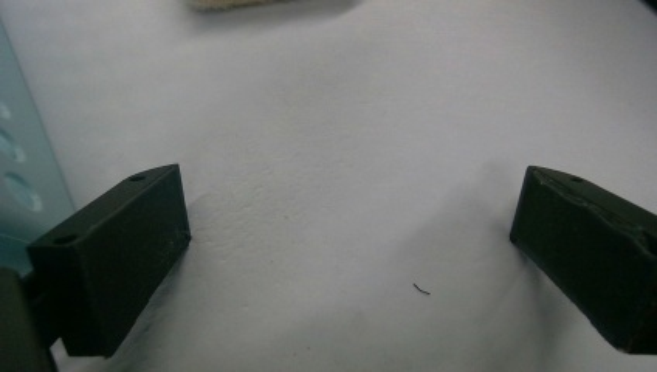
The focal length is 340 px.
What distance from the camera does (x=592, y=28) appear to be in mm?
133

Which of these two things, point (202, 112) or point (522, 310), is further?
point (202, 112)

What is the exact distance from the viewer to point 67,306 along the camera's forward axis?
5.6 cm

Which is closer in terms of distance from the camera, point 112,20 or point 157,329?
point 157,329

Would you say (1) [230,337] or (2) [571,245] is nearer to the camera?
(2) [571,245]

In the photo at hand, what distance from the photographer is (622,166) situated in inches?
4.27

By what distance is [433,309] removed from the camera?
0.089m

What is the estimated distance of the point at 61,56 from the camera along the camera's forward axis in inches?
4.77

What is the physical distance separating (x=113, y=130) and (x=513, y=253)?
0.425 ft

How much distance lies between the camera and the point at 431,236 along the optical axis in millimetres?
97

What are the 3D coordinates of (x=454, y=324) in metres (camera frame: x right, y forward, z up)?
(0.033, 0.088, -0.036)

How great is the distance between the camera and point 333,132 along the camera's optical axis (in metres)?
0.111

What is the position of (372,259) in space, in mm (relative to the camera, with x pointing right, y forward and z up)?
(12, 94, -21)

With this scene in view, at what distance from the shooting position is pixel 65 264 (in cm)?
5.4

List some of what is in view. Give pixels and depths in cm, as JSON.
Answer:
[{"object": "light blue basket", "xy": [16, 169], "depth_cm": 7.9}]

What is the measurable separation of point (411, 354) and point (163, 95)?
11.1 centimetres

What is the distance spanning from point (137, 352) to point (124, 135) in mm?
66

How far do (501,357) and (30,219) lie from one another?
0.116m
